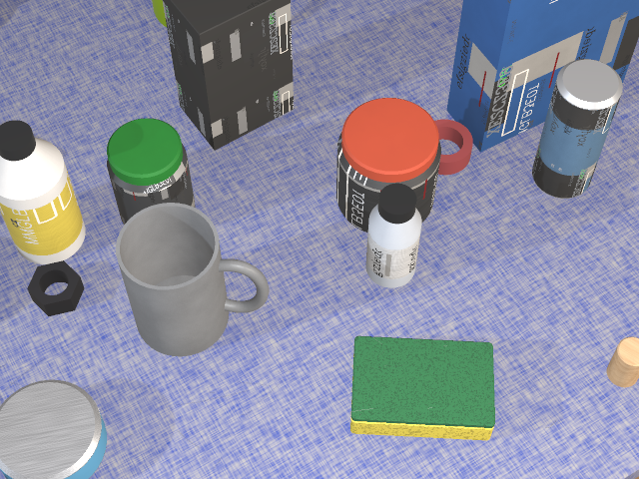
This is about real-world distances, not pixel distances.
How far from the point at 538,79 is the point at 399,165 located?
16.8 centimetres

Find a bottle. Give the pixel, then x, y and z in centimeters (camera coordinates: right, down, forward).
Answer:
(37, 197), at (-22.3, -3.4, 89.2)

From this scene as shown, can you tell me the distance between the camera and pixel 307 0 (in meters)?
1.140

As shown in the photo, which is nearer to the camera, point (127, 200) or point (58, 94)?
point (127, 200)

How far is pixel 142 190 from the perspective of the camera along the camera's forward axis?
3.014 ft

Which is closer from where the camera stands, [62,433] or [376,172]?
[62,433]

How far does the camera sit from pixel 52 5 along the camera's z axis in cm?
113.6

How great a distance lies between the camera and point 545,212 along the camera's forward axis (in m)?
1.002

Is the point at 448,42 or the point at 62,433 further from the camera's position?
the point at 448,42

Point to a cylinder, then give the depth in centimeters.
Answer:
[625, 363], 87.9 centimeters

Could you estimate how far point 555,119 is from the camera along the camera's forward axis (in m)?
0.932

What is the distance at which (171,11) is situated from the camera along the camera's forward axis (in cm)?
94.0

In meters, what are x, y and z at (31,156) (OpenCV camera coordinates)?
(-0.225, -0.065, 0.880)

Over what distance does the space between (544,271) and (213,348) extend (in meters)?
0.291

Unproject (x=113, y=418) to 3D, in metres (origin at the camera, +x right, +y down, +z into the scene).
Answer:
(-0.164, 0.143, 0.897)

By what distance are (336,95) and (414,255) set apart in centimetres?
21.5

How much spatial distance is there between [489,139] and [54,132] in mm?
403

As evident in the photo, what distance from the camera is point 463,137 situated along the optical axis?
1023 mm

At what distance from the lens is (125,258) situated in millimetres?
876
